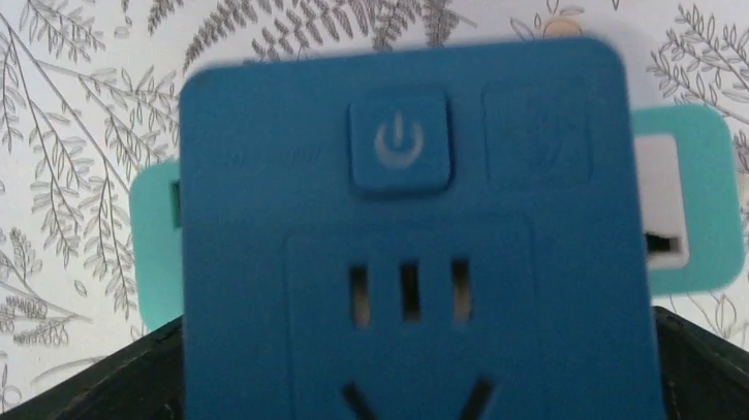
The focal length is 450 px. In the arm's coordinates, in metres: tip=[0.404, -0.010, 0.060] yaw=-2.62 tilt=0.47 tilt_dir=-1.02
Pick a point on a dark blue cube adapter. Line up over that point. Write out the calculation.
Dark blue cube adapter: pixel (408, 236)
Spot straight below the gripper: (422, 333)
Error right in the picture: about 0.000 m
Error up in the picture: about 0.026 m
Picture right, in the arm's axes = (cos(yaw), sin(yaw)) = (cos(-2.62), sin(-2.62)) = (-0.867, -0.498)
Picture up, in the arm's axes = (-sin(yaw), cos(yaw)) = (0.498, -0.867)
Move = error right * picture right + error up * picture up = 0.000 * (-0.867, -0.498) + 0.026 * (0.498, -0.867) = (0.013, -0.023) m
Goal = tip + move = (0.404, -0.010) + (0.013, -0.023) = (0.417, -0.033) m
Length of the move = sqrt(0.013^2 + (-0.023)^2) = 0.026 m
Lined up already (within 0.02 m)? 0.026 >= 0.02, so no
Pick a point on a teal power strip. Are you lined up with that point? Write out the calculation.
Teal power strip: pixel (701, 204)
Spot straight below the gripper: (422, 333)
Error right in the picture: about 0.071 m
Error up in the picture: about 0.026 m
Picture right, in the arm's axes = (cos(yaw), sin(yaw)) = (cos(-2.62), sin(-2.62)) = (-0.867, -0.498)
Picture up, in the arm's axes = (-sin(yaw), cos(yaw)) = (0.498, -0.867)
Move = error right * picture right + error up * picture up = 0.071 * (-0.867, -0.498) + 0.026 * (0.498, -0.867) = (-0.049, -0.058) m
Goal = tip + move = (0.404, -0.010) + (-0.049, -0.058) = (0.355, -0.068) m
Length of the move = sqrt((-0.049)^2 + (-0.058)^2) = 0.076 m
Lined up (within 0.02 m)? 0.076 >= 0.02, so no
